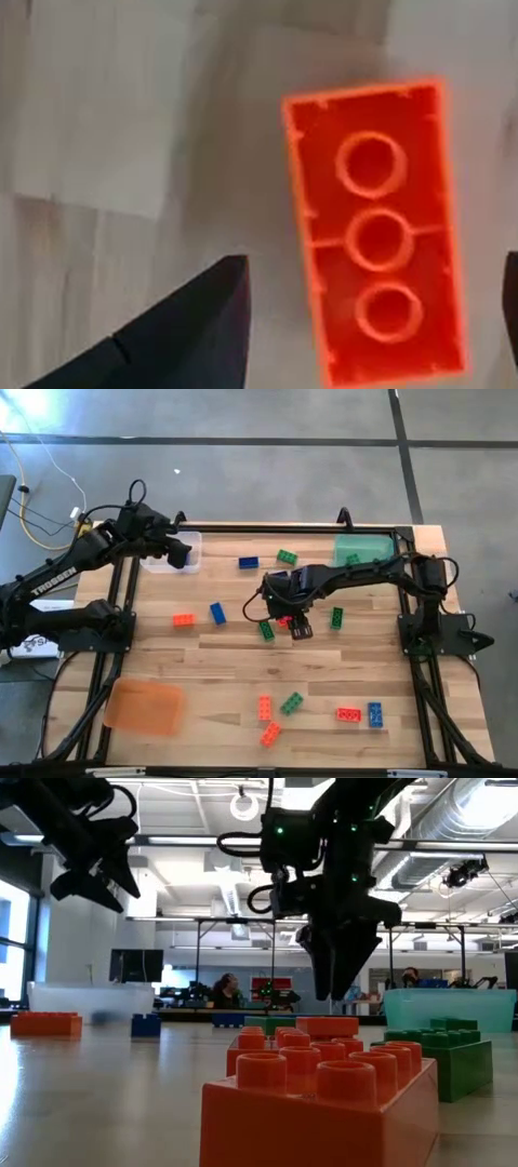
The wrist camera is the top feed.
(1) Is the orange-red studded plastic brick @ (367, 232) more than 1 cm wide, edge to edge? Yes or no?
Solution: Yes.
(2) How long is the orange-red studded plastic brick @ (367, 232) in actual size? Reply in plain English.
Solution: 6.3 cm.
